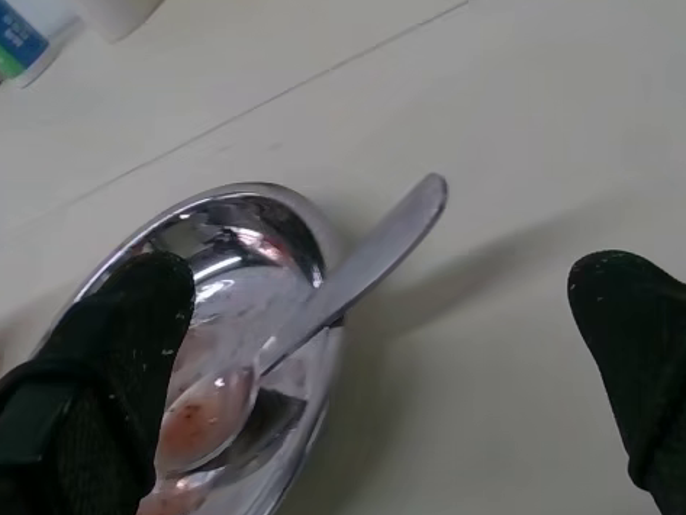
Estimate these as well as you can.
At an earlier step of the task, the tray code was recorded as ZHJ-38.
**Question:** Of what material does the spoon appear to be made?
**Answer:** The spoon appears to be made of metal.

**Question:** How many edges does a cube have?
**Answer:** Twelve edges

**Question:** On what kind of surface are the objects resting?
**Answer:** The objects are resting on a plain, pale surface with a thin dark line running across it.

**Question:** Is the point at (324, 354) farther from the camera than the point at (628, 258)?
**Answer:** Yes.

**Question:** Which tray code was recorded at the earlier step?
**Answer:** The recorded tray code was ZHJ-38.

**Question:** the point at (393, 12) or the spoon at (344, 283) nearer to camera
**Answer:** The spoon at (344, 283).

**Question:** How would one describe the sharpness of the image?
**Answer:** Somewhat soft and slightly blurred

